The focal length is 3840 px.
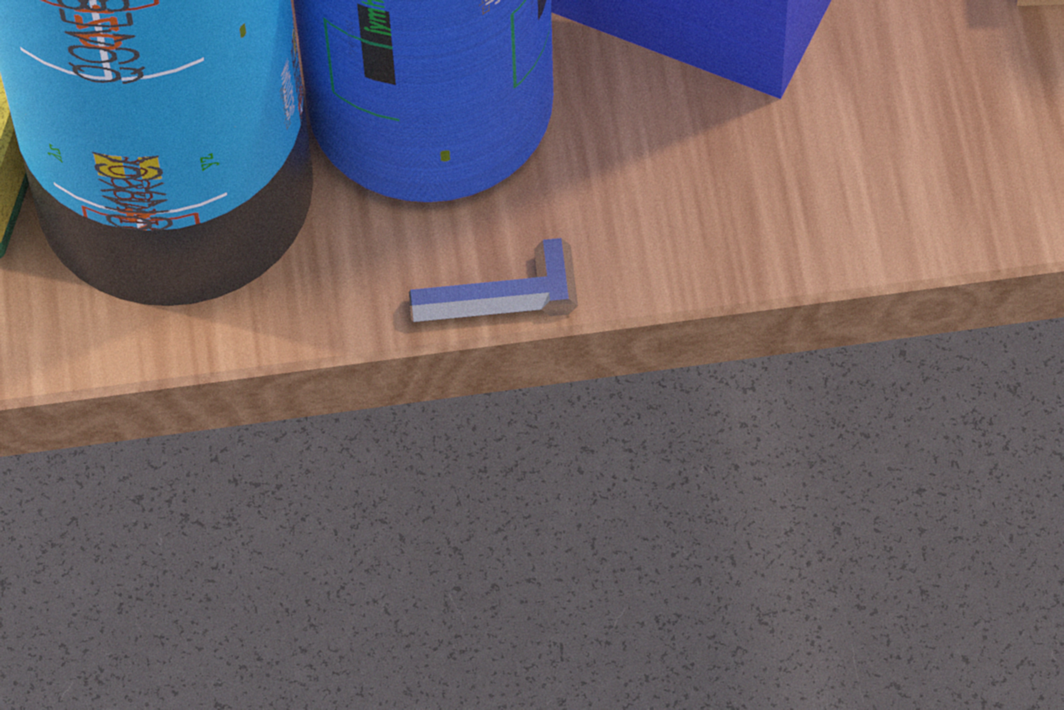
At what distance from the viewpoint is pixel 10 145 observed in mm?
1021

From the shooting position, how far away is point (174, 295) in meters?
1.024

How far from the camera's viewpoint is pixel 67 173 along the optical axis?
980 millimetres

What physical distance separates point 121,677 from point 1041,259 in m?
0.835

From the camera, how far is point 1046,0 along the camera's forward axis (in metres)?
1.067

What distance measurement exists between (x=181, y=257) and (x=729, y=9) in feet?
0.529

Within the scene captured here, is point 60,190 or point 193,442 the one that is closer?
point 60,190

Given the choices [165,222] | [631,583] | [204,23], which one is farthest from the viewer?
[631,583]

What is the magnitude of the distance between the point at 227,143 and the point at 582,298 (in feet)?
0.374

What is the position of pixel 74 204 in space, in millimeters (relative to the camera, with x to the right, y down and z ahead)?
(-118, -39, 994)

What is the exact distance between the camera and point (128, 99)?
3.079ft

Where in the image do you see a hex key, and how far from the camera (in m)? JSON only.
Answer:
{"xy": [506, 293], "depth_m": 1.019}

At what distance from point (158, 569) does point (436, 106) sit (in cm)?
84.2

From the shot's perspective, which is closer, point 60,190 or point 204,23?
point 204,23

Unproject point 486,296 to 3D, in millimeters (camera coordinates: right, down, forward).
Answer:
(-12, -16, 1019)

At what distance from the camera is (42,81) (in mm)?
943

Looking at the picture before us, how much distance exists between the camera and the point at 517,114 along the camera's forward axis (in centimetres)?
101.7

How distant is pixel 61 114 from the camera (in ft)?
3.125
